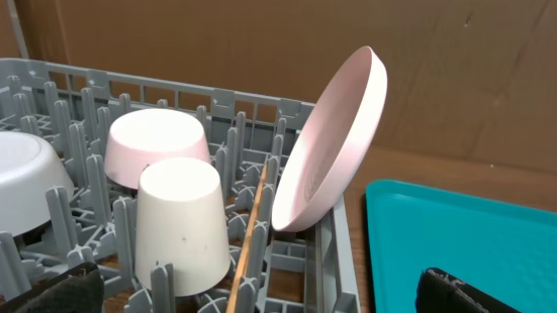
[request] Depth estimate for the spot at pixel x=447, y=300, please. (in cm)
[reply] 8.3 centimeters.
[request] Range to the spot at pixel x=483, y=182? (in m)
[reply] 0.546 meters.
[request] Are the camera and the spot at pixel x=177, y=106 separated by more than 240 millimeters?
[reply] Yes.
